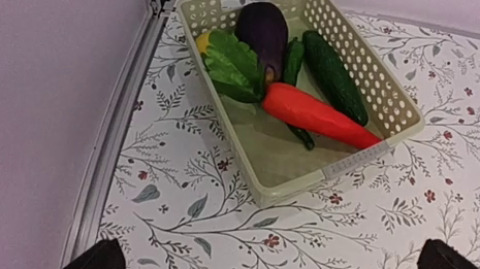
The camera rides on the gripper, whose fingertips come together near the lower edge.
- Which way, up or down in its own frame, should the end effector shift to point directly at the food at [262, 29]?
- down
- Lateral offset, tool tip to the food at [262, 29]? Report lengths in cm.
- left by 1.0 cm
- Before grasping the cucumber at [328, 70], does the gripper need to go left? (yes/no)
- no
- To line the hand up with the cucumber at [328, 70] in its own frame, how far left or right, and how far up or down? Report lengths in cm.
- right by 7.7 cm and down by 9.2 cm
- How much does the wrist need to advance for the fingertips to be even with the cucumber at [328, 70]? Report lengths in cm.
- approx. 36.3 cm
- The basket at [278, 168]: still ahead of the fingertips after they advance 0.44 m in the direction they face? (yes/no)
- no
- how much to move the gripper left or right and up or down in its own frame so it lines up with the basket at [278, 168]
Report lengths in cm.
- right by 0.9 cm and down by 17.7 cm
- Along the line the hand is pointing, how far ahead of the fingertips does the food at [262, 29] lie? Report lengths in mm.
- approx. 382 mm
